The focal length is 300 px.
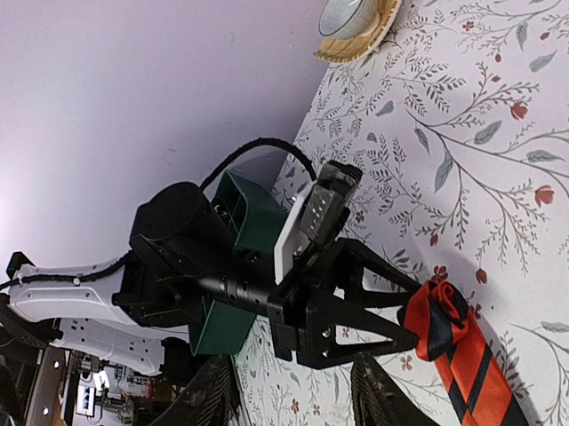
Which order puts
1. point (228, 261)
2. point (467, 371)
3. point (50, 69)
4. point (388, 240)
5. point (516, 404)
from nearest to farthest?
point (516, 404)
point (467, 371)
point (228, 261)
point (388, 240)
point (50, 69)

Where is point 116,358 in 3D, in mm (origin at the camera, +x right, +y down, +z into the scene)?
(-274, 239, 396)

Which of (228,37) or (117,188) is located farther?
(117,188)

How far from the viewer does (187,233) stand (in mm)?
204

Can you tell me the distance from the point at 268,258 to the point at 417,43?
305 millimetres

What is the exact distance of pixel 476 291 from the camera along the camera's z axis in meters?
0.187

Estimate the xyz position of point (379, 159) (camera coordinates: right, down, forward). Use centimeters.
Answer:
(10.5, -5.8, 32.7)

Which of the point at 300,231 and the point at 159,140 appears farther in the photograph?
the point at 159,140

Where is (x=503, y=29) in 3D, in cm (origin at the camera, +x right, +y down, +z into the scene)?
(20.3, -17.0, 19.7)

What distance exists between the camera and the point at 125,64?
0.459m

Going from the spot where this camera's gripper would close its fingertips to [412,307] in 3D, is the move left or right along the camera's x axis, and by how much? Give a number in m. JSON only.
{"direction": "right", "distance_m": 0.090}

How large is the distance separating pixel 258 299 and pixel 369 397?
17.0 cm

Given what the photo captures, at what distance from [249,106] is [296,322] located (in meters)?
0.467

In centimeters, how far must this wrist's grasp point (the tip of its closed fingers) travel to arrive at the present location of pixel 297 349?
12.0

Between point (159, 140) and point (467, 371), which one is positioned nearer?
point (467, 371)

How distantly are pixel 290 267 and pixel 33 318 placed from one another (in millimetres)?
342

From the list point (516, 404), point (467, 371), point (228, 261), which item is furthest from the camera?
point (228, 261)

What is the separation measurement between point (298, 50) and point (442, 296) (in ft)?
1.713

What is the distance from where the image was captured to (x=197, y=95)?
0.528 metres

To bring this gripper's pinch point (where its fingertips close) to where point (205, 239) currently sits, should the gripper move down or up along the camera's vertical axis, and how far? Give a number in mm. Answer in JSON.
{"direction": "up", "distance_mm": 32}

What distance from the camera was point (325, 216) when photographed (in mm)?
188

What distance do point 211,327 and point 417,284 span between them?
358 millimetres

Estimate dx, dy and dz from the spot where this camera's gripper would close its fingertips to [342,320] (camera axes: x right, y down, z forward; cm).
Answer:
(3.6, 1.9, 9.3)

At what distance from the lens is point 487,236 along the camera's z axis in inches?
7.51

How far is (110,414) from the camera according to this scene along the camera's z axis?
7.935 ft

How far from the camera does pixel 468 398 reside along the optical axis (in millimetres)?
153

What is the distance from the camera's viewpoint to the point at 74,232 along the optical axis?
1.827ft
